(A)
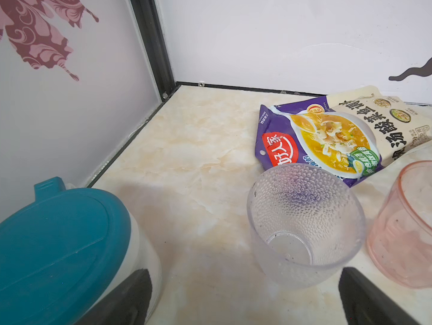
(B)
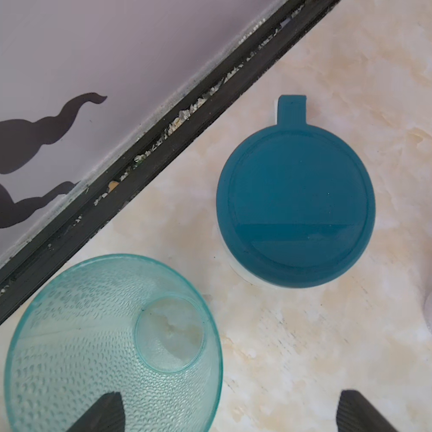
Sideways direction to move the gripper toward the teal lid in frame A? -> left
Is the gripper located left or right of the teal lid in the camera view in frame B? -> left
